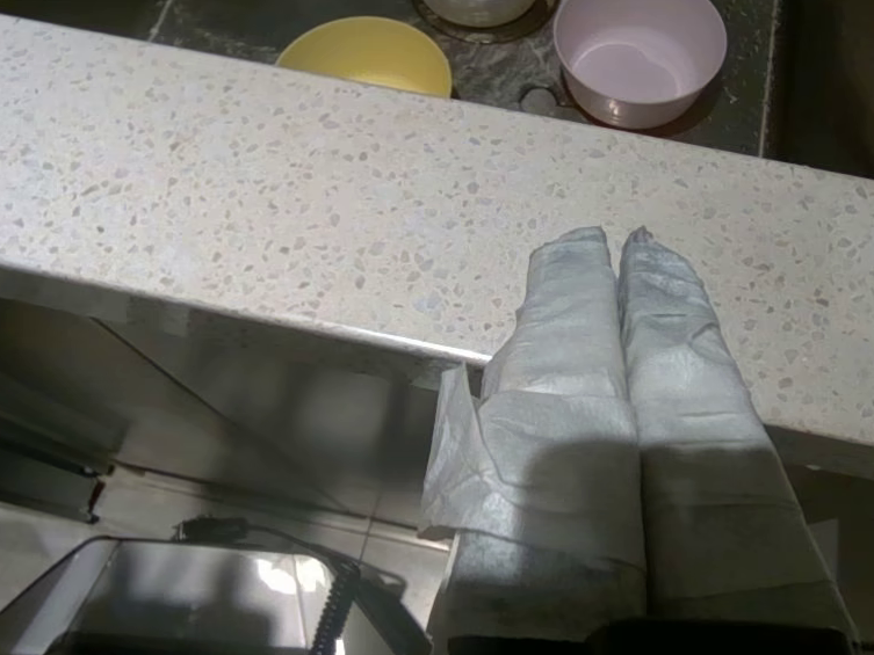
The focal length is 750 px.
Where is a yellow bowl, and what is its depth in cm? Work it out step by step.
Position in the image: (373, 50)
Edge pixels: (300, 36), (448, 64)
Size in the image = sqrt((448 - 300)^2 + (64 - 36)^2) = 151 px
True size: about 10.7 cm
Depth = focal length * true size / size in the image = 750 * 10.7 / 151 = 53.1 cm
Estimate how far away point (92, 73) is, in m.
0.279
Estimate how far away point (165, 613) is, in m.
0.746
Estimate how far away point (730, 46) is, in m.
0.582
